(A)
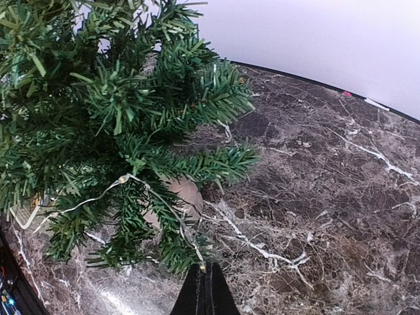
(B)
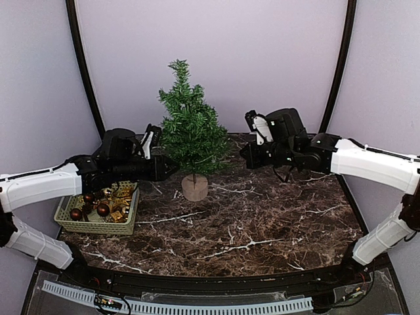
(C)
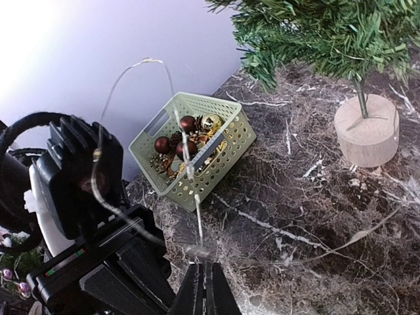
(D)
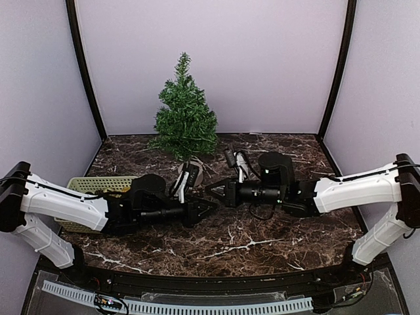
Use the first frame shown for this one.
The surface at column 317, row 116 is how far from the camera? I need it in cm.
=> 40.0 cm
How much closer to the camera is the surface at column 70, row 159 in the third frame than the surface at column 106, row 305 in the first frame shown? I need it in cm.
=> 22.2 cm
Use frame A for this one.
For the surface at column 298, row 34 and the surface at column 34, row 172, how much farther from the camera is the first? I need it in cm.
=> 25.9 cm
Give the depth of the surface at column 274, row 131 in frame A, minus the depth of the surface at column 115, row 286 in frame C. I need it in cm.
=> 30.5 cm
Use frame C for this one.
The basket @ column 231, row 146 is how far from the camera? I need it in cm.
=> 39.8 cm
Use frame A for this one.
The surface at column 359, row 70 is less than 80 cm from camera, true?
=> Yes
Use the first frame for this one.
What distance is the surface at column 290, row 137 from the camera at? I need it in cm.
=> 38.8 cm
